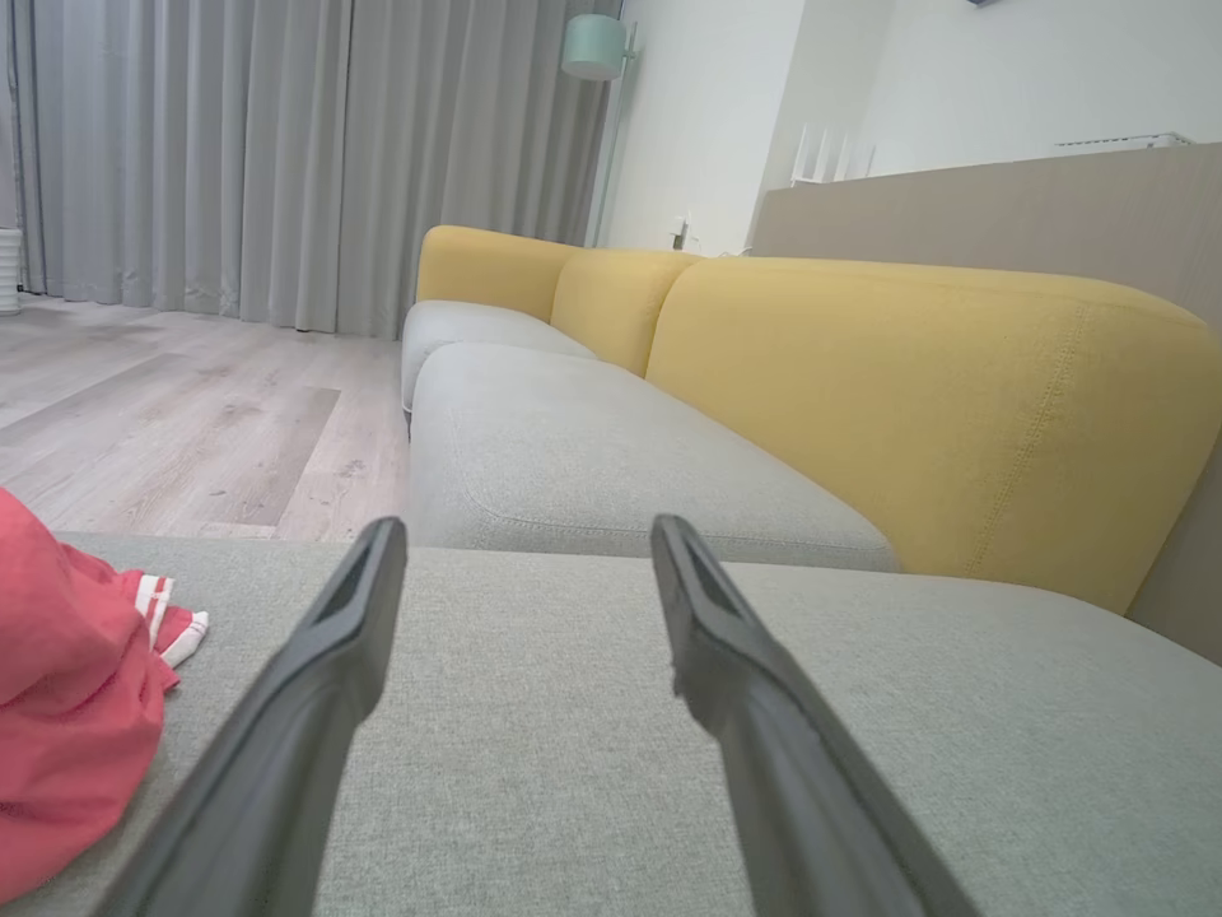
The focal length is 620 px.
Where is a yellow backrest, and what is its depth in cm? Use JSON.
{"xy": [990, 403], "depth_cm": 70.7}
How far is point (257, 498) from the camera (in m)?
1.33
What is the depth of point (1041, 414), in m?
0.67
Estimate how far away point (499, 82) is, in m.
3.21
